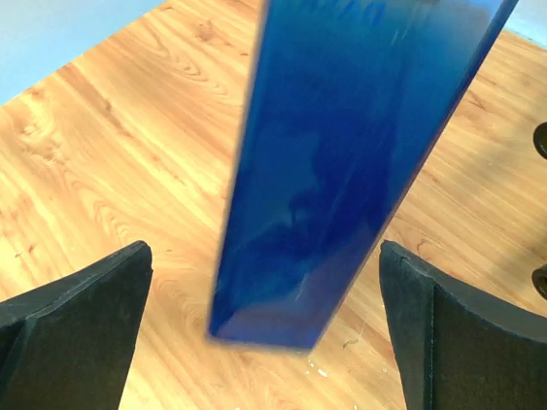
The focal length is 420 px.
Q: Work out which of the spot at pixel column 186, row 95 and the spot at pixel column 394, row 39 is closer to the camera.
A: spot at pixel column 394, row 39
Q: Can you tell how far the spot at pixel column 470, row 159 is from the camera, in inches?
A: 18.1
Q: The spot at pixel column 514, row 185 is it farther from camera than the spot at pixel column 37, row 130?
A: no
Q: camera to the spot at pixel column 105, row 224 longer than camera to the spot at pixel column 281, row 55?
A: yes
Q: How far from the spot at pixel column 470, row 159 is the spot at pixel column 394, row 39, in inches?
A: 15.7
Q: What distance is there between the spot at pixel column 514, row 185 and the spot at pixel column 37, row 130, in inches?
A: 22.3
